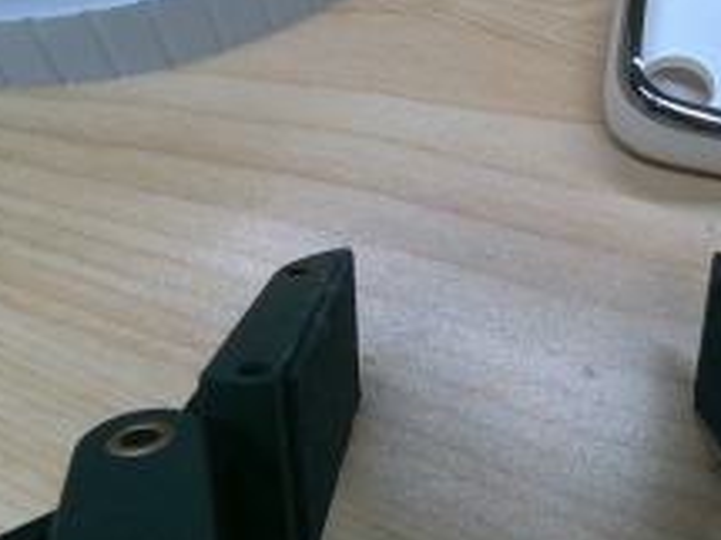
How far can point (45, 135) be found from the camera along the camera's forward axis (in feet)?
0.473

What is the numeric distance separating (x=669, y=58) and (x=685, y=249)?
0.033 m

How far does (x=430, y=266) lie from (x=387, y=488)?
3.6cm

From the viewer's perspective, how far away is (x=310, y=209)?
12.9 centimetres

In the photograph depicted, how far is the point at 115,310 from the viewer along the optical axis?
0.404 feet

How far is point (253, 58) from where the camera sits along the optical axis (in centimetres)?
14.8

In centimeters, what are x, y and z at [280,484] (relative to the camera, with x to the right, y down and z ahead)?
(-0.7, 2.0, 7.0)

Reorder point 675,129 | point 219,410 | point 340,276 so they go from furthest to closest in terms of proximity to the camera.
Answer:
point 675,129, point 340,276, point 219,410

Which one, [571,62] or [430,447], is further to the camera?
[571,62]

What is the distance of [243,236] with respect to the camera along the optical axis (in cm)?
12.7

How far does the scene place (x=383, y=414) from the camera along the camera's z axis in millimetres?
108

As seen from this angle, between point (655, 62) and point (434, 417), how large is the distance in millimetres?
71

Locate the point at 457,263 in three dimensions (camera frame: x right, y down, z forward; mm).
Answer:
(16, -1, 119)

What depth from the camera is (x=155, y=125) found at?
0.467ft

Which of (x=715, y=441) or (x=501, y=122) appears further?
(x=501, y=122)

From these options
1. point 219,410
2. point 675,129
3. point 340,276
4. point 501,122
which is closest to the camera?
point 219,410

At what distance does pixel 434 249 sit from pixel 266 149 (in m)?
0.038

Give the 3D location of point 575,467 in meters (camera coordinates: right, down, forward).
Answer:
(0.031, 0.028, 0.100)

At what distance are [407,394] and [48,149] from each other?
3.22 inches

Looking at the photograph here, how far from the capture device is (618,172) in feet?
0.408

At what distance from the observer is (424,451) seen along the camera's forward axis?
0.342ft

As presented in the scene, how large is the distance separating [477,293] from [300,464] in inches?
2.13
